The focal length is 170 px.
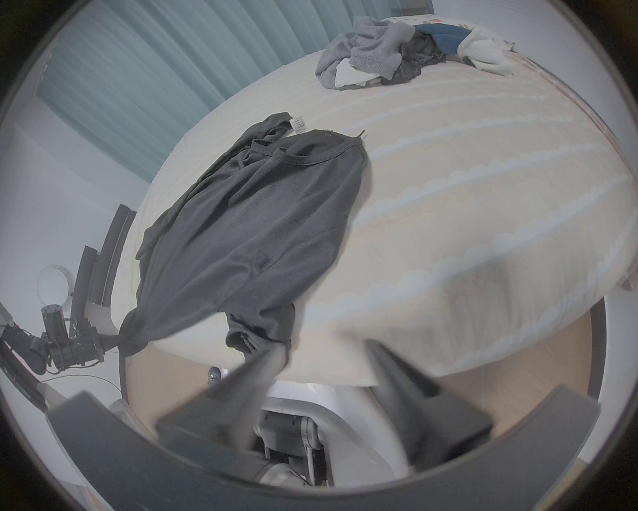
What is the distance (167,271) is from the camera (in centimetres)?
25.7

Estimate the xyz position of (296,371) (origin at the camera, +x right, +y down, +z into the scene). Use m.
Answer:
(-0.020, 0.106, 0.140)

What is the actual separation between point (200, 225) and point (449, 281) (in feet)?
1.09

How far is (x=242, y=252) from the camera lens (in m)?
0.20

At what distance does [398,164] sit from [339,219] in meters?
0.09

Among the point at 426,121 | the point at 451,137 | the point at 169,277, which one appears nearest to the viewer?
the point at 451,137

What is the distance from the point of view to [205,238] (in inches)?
9.71

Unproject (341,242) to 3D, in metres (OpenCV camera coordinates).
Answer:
(0.023, -0.013, 0.170)

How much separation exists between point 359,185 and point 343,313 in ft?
0.42

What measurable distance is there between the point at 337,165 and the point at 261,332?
21.3 centimetres

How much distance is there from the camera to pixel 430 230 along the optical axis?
0.13m

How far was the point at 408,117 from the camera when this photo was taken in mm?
184

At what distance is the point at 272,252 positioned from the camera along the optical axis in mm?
191

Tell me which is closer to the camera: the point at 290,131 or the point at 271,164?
the point at 271,164

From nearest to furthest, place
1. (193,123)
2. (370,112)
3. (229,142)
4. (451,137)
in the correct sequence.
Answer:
(451,137) → (370,112) → (229,142) → (193,123)

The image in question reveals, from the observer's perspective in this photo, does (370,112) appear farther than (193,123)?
No

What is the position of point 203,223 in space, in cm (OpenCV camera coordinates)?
(-18.6, -5.3, 24.6)

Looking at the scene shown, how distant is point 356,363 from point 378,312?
0.05m

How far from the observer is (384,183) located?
16.3 cm

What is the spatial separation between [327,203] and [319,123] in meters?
0.18

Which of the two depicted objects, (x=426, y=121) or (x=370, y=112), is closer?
(x=426, y=121)

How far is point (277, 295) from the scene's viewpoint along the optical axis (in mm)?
166

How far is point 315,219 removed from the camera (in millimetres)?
180
